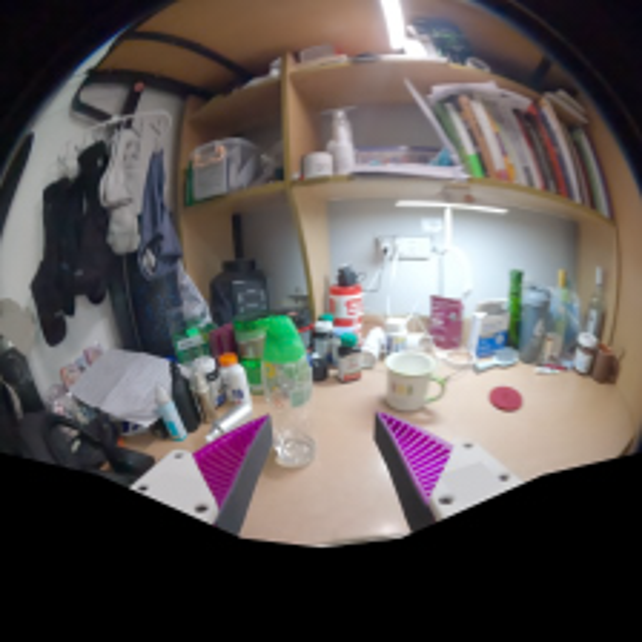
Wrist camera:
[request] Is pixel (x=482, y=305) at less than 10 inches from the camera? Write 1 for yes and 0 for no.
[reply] 0
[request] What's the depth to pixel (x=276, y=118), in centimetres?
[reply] About 67 centimetres
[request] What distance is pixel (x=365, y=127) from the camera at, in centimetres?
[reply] About 65 centimetres
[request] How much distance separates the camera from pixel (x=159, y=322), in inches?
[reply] About 21 inches
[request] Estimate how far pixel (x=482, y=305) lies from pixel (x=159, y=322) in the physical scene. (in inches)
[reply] About 33 inches
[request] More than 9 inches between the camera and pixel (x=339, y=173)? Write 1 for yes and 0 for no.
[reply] 1
